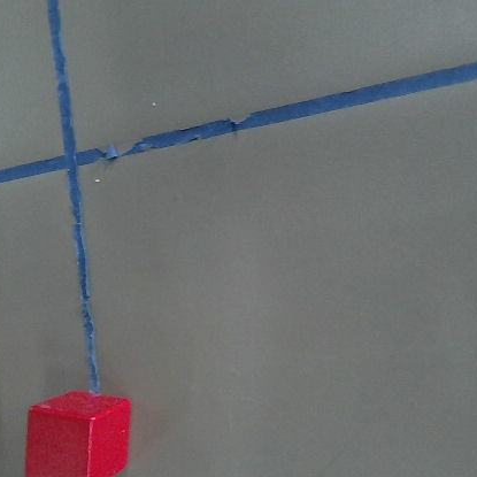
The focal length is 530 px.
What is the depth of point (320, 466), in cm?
34.1
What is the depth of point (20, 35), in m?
0.405
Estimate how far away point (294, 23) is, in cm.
34.5
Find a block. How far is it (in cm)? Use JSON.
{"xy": [77, 441], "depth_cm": 33.2}
